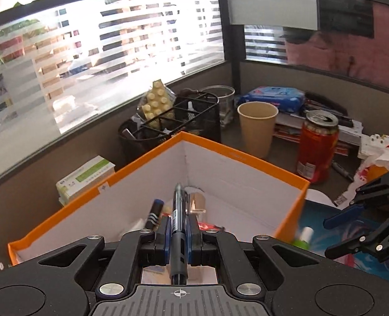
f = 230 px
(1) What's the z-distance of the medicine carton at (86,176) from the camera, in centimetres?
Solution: Estimated at 33.6 centimetres.
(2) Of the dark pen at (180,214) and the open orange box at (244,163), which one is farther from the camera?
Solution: The open orange box is deeper.
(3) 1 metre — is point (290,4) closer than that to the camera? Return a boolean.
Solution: true
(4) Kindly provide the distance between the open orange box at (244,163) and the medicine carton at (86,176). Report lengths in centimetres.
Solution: That's roughly 23.4 centimetres.
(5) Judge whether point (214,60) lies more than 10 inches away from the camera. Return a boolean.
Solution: true
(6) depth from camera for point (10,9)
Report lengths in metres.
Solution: Roughly 0.189 metres from the viewpoint.
